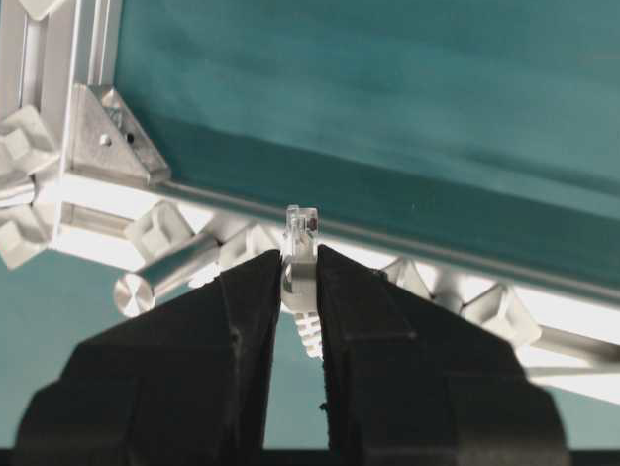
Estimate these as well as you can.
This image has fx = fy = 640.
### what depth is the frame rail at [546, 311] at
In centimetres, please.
about 19.9 cm

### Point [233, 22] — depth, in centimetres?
about 23.5 cm

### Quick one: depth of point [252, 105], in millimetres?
about 239 mm

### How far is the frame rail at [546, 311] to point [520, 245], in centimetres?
about 3.4 cm

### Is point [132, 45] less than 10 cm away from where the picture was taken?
no

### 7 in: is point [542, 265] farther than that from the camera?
yes

